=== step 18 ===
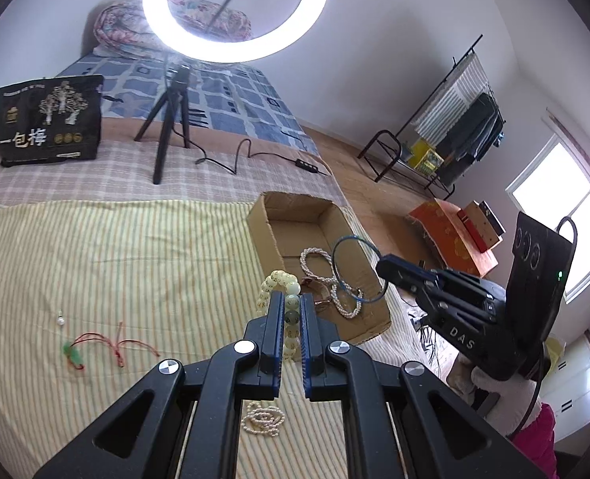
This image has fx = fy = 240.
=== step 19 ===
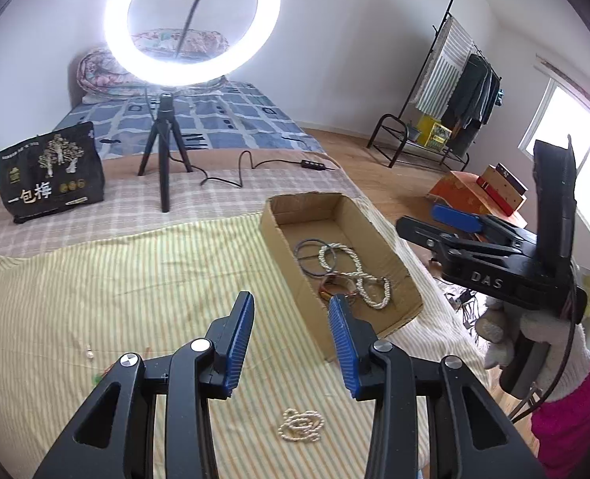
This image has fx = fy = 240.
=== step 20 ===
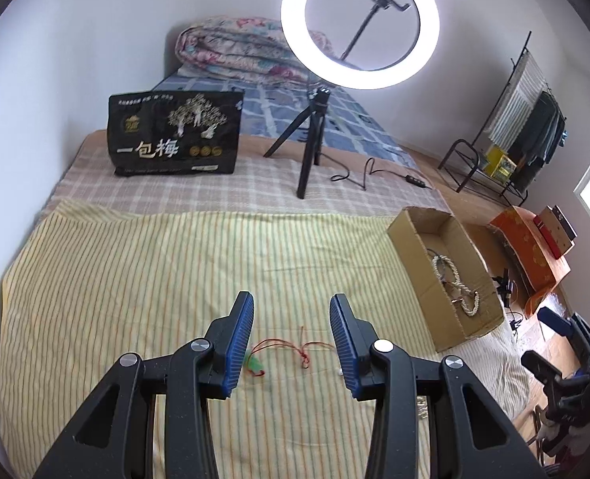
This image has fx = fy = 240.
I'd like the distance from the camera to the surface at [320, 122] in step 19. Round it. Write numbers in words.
One hundred eighty-seven centimetres
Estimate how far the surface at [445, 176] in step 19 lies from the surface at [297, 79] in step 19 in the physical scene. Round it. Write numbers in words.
One hundred twenty-eight centimetres
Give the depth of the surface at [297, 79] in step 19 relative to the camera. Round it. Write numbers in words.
One hundred forty-nine centimetres
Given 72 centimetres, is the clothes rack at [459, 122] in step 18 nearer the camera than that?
No
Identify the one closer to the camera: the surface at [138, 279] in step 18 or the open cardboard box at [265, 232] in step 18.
The surface at [138, 279] in step 18
